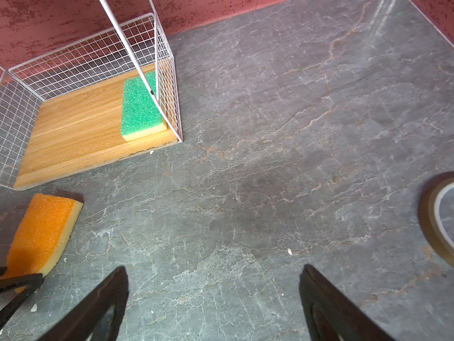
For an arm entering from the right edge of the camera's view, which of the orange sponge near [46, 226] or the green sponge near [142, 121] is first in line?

the green sponge

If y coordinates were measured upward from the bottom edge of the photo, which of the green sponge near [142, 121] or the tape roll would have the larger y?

the green sponge

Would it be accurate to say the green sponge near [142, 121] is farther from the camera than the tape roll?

yes

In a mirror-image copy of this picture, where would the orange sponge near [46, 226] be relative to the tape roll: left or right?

right

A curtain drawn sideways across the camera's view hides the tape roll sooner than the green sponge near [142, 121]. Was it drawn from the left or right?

right

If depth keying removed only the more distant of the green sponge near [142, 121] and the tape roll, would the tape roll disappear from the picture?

no

